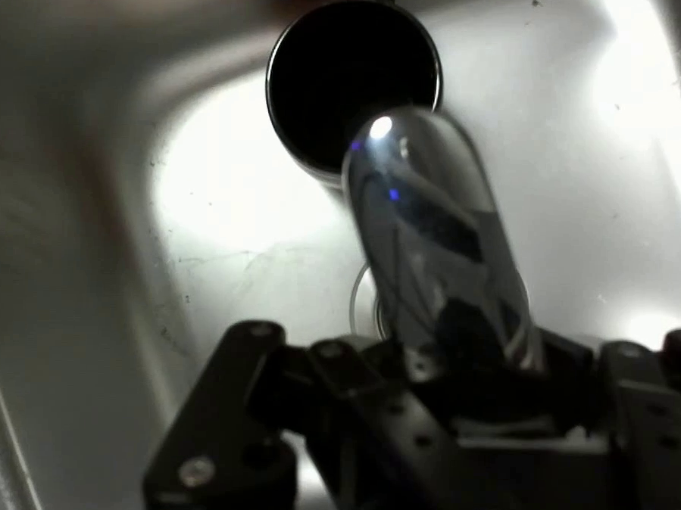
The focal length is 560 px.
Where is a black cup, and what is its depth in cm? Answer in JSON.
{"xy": [352, 79], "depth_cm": 27.9}
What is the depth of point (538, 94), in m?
0.367
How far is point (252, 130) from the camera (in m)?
0.378
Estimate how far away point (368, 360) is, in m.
0.118
